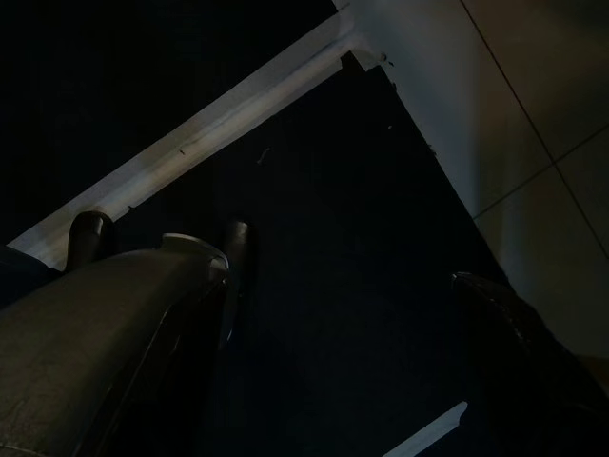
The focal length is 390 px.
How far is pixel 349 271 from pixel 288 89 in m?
0.25

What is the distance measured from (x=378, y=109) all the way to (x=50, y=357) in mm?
459

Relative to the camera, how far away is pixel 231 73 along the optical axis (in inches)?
19.22

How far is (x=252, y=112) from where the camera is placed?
1.616ft

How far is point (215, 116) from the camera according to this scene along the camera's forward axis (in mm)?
494

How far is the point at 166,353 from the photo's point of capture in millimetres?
70

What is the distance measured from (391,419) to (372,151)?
1.200 feet

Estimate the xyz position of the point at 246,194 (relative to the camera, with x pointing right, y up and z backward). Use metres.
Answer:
(-0.075, 0.038, -0.503)

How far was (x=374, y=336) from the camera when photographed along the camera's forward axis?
522 mm

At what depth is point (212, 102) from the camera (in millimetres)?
493

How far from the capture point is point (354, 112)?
0.49 meters

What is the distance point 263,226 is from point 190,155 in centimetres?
13.1

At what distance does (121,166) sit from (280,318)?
0.29 metres

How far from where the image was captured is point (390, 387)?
52.8 centimetres

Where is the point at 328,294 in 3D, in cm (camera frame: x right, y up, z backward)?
(3.2, -9.4, -51.6)

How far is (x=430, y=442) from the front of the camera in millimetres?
522

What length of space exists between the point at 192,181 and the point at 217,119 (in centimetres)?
8.6

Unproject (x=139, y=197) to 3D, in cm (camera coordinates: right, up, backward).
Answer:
(-21.6, 3.5, -50.2)
